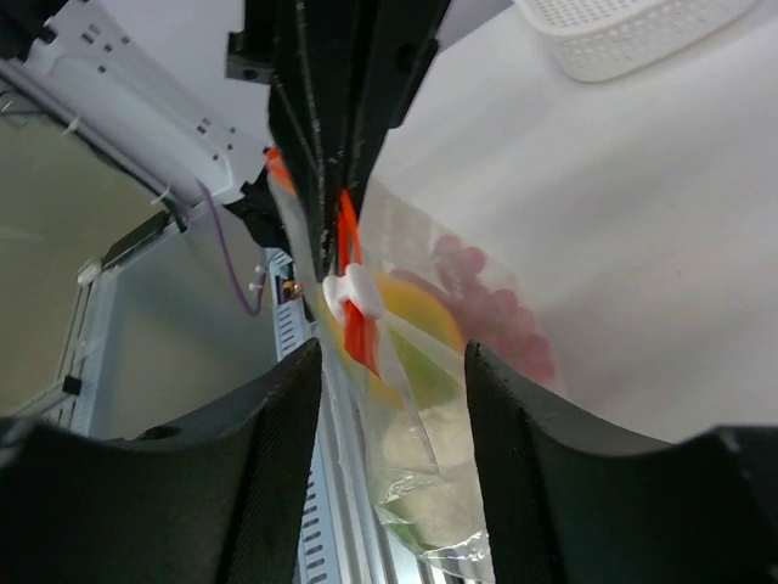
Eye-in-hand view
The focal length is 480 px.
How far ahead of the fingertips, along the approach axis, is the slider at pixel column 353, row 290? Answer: about 2.5 cm
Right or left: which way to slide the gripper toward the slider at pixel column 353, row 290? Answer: left
